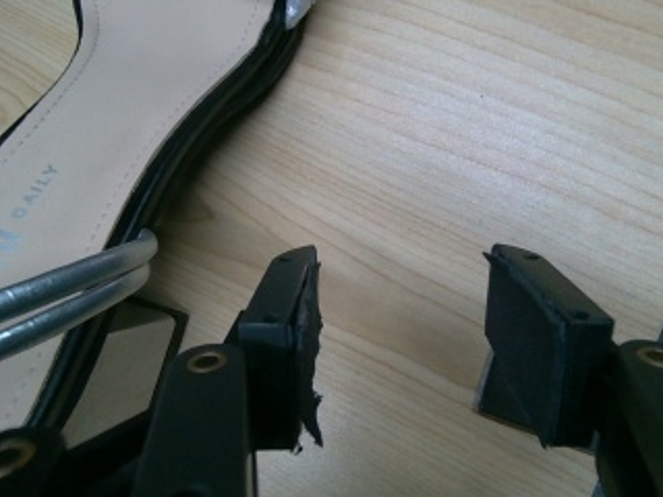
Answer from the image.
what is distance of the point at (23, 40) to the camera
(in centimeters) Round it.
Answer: Estimated at 18 cm.
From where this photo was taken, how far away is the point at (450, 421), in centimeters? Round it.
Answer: 13 cm.
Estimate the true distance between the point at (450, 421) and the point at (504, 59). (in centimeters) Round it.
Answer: About 12 cm.
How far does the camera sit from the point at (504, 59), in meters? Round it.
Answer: It's 0.15 m away.
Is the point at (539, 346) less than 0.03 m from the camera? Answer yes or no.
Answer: No.
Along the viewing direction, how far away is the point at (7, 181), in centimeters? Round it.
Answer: It's 12 cm away.
